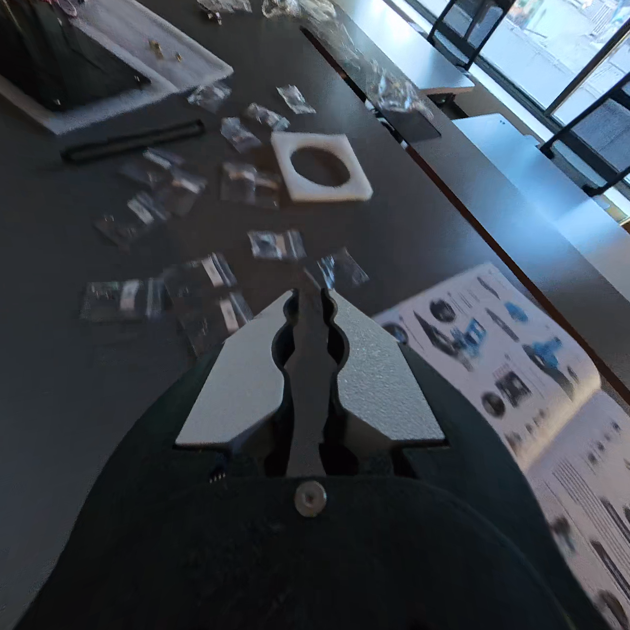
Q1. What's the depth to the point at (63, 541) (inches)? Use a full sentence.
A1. The range from the camera to the point at (63, 541) is 6.6 in.

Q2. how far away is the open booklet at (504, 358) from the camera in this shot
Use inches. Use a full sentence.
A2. The open booklet at (504, 358) is at a depth of 12.0 in.

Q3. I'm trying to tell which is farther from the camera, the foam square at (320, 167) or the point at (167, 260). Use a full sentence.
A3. Between the foam square at (320, 167) and the point at (167, 260), the more distant from the lens is the foam square at (320, 167).

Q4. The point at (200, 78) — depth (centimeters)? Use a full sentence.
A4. Measured from the camera, the point at (200, 78) is 39.7 cm away.

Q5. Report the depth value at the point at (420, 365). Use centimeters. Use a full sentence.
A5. The camera sees the point at (420, 365) at a depth of 8.6 cm.

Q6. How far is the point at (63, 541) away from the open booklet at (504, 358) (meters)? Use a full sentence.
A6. As the crow flies, the point at (63, 541) to the open booklet at (504, 358) is 0.413 m.

